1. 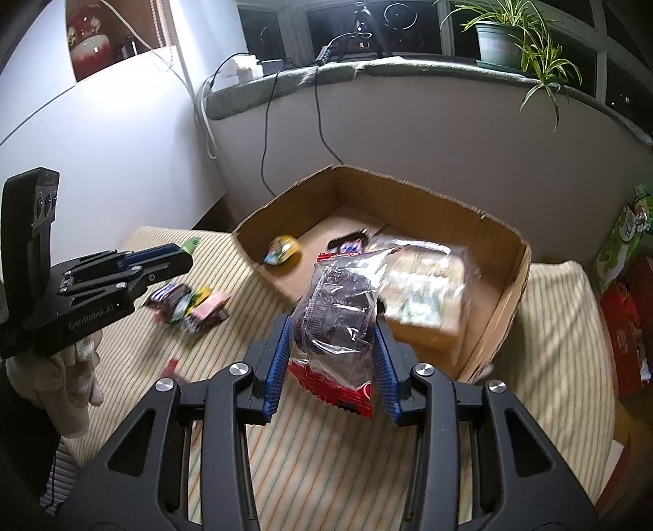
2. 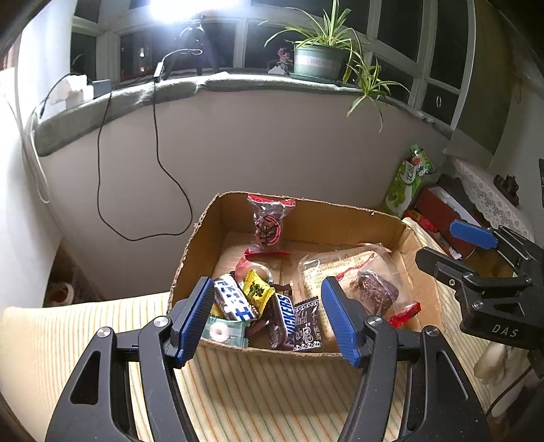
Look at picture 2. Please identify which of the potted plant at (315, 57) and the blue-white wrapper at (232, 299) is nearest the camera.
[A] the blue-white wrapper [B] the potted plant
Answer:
A
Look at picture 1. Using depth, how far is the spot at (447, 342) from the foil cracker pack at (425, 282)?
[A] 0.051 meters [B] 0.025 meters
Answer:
A
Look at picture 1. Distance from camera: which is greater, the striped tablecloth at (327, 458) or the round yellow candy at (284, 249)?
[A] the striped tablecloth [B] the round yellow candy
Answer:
B
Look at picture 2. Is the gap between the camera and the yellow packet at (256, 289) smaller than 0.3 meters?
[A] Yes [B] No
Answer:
A
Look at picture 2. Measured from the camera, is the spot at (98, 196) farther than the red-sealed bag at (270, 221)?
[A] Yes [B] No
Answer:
A
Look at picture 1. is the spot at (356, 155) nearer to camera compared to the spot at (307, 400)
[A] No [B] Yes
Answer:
A
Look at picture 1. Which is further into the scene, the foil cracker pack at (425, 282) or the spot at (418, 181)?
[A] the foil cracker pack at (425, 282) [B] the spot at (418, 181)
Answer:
B
